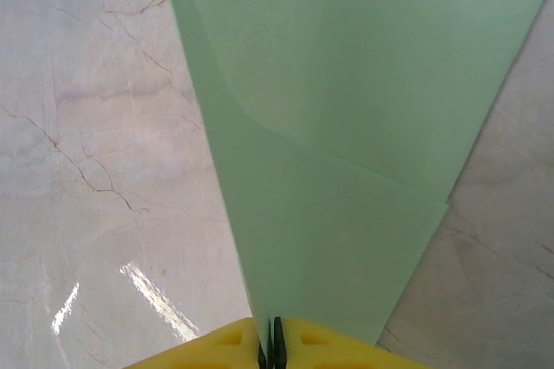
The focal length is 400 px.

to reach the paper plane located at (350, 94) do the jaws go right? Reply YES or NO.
YES
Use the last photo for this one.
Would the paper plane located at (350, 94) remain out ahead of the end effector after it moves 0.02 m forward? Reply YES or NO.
YES
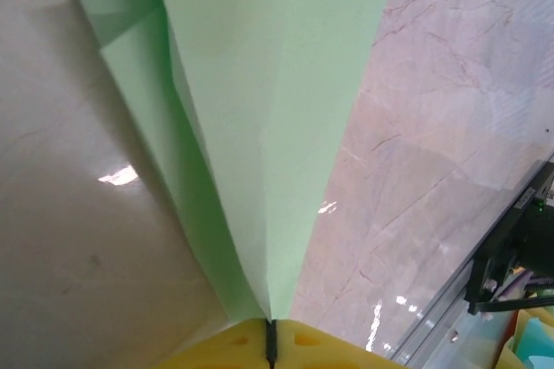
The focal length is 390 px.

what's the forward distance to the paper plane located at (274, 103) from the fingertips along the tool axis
0.019 m
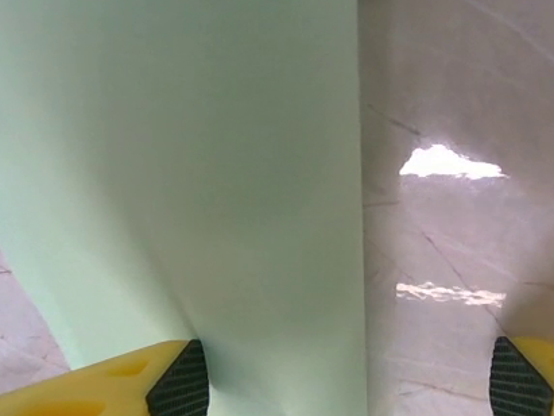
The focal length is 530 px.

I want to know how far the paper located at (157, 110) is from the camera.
0.080 m
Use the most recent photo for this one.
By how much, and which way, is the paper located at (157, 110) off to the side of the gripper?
Left: 0.029 m
